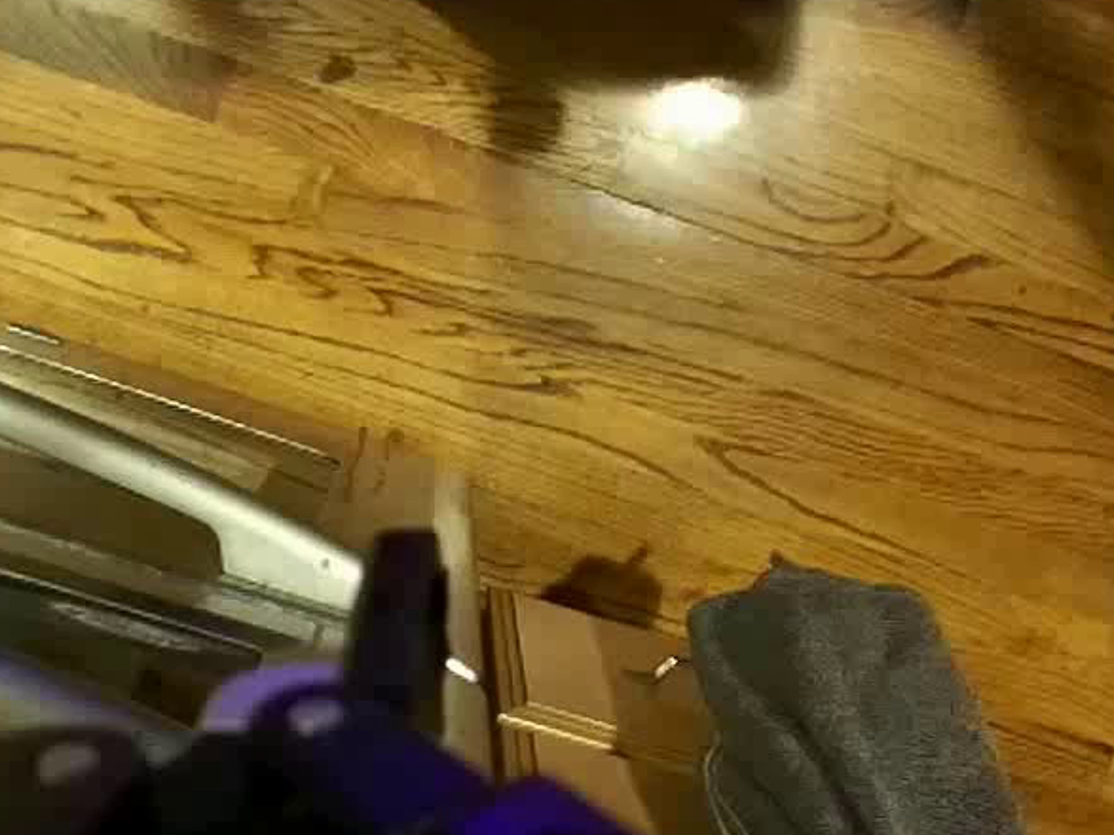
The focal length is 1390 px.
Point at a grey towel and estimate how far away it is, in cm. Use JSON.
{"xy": [854, 773], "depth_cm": 65.9}
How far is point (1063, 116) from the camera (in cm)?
124.6
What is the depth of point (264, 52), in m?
1.19
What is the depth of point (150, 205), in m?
1.20
